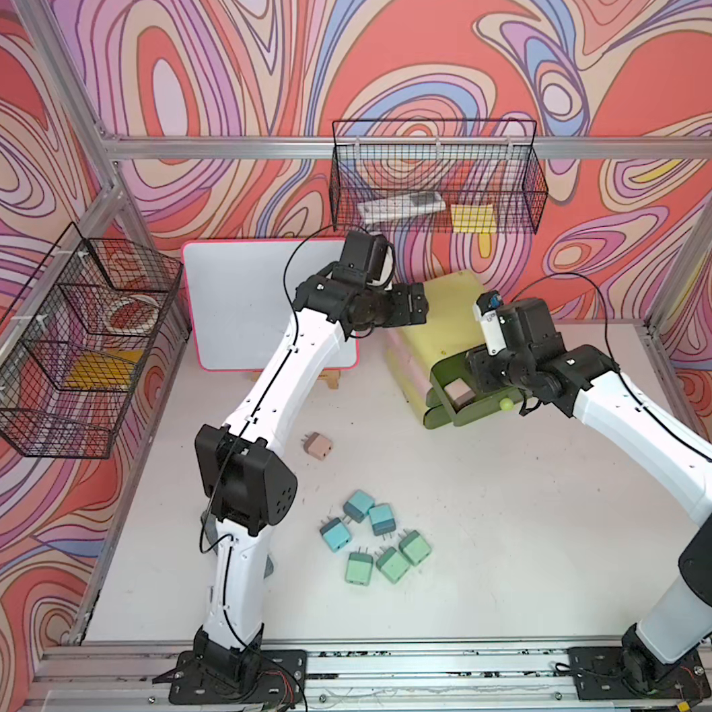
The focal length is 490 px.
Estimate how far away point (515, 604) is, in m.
0.824
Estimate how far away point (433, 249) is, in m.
1.106
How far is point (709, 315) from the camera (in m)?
1.050
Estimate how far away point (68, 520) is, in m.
0.846
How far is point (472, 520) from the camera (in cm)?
91.1
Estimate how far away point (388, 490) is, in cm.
93.9
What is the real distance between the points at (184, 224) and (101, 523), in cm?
62.1
